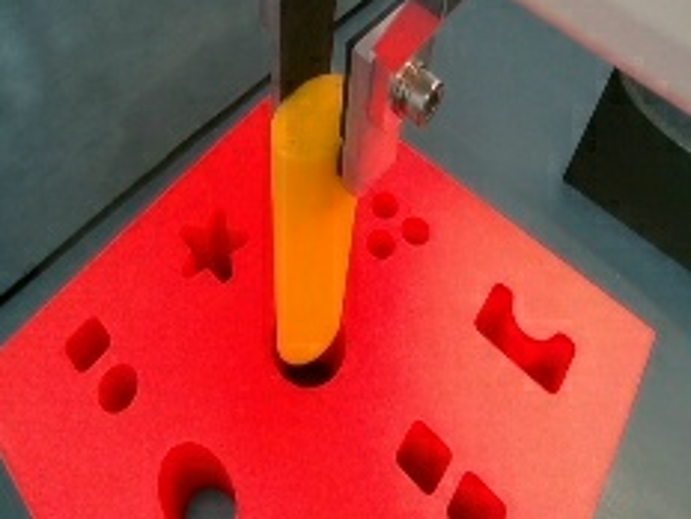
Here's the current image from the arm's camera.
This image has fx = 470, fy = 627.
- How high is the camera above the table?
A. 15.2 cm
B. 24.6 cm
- B. 24.6 cm
